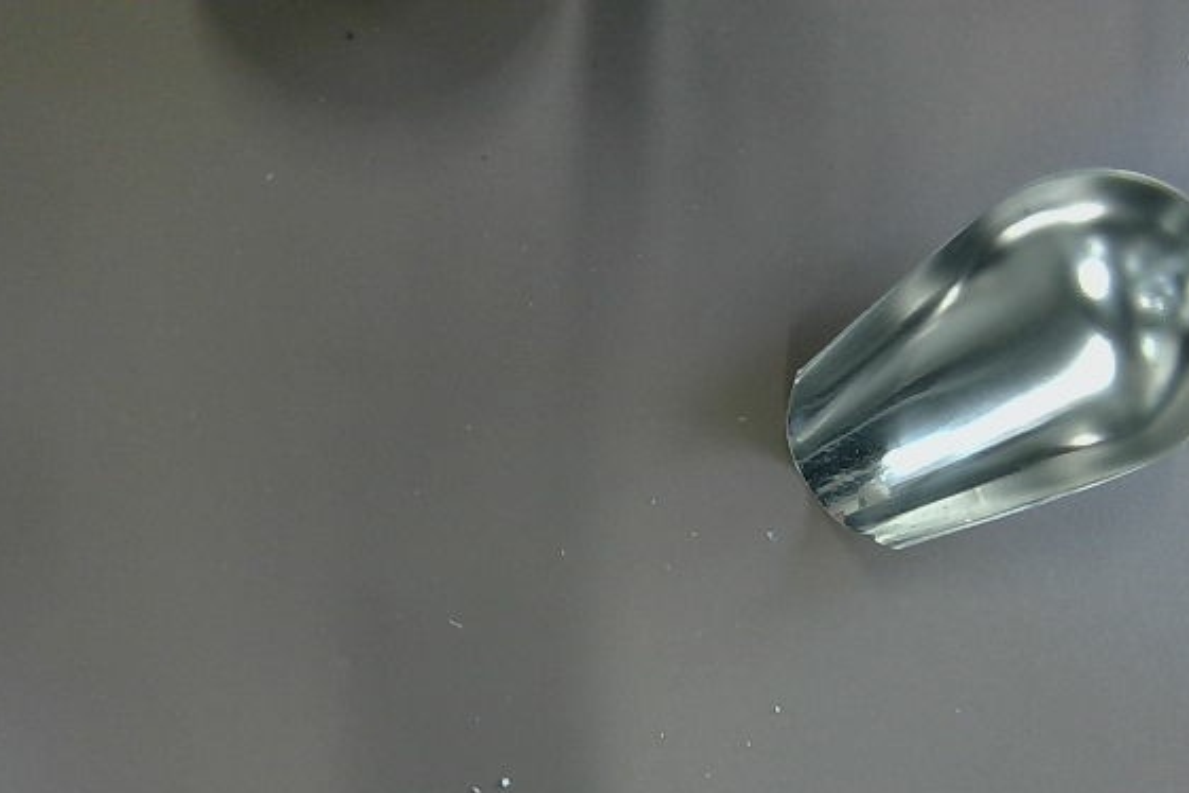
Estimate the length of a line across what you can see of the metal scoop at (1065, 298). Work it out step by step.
True size ≈ 9.6 cm
Opposite edges: (1002, 203), (1166, 450)
Apparent size = √((1166 - 1002)² + (450 - 203)²) = 296 px
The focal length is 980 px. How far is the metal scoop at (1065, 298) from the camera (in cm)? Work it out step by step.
Depth = focal length × true size / apparent size = 980 × 9.6 / 296 = 31.8 cm
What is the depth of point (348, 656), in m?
0.356
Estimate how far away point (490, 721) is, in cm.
35.6
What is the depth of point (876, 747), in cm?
35.3
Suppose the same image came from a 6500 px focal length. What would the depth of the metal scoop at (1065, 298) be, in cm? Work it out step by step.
Depth = focal length × true size / apparent size = 6500 × 9.6 / 296 = 210.8 cm
